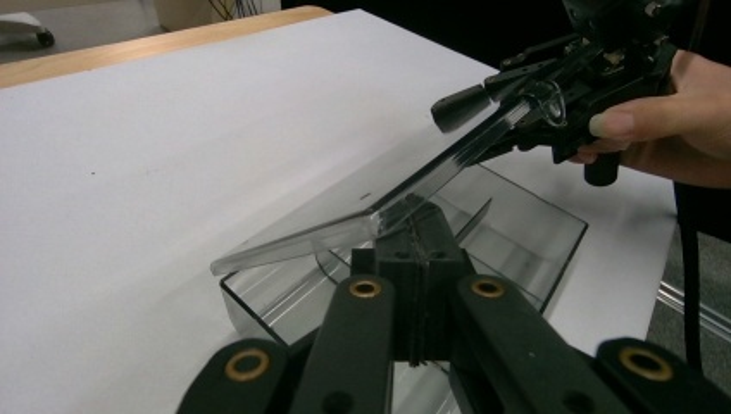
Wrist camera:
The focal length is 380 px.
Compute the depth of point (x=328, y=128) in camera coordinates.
35.0 centimeters
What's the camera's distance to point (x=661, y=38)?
21.3 centimeters
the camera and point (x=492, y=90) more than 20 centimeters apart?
Yep
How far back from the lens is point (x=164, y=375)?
17.9 centimeters
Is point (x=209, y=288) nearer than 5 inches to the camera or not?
Nope
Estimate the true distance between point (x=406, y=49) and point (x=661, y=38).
33.7 centimeters
